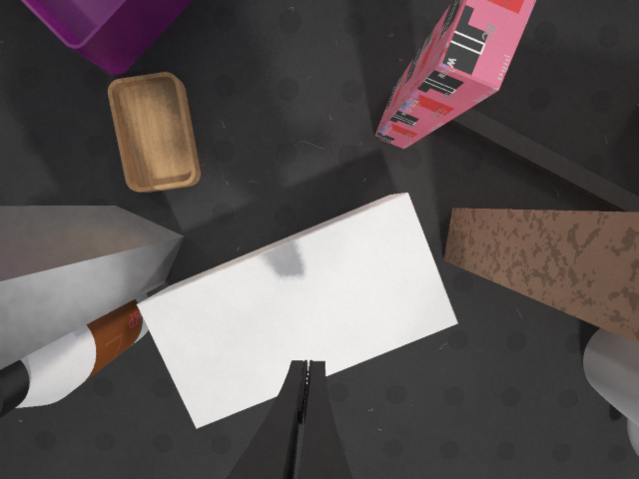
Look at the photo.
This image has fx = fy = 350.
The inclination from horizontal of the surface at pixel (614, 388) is 85°.
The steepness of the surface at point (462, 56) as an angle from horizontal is 0°.
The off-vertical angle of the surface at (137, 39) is 0°.
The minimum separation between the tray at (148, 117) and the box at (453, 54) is 12 cm.
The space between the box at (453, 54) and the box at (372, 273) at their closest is 3 cm.
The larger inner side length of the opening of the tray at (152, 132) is 7 cm.
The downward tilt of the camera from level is 84°.
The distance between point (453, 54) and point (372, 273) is 12 cm.
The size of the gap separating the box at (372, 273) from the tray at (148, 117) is 6 cm.
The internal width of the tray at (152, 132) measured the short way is 4 cm.
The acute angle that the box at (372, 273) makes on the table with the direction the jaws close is 22°.
